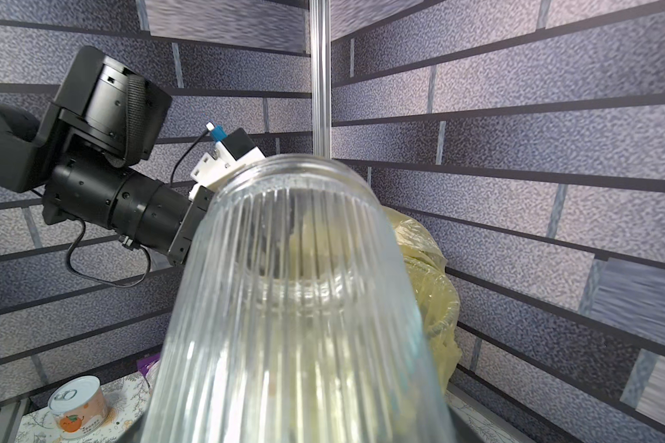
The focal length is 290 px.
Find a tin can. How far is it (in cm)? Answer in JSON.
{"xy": [77, 405], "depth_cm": 49.1}
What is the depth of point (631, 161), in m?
0.341
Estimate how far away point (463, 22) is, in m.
0.456
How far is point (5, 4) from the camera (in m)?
0.427
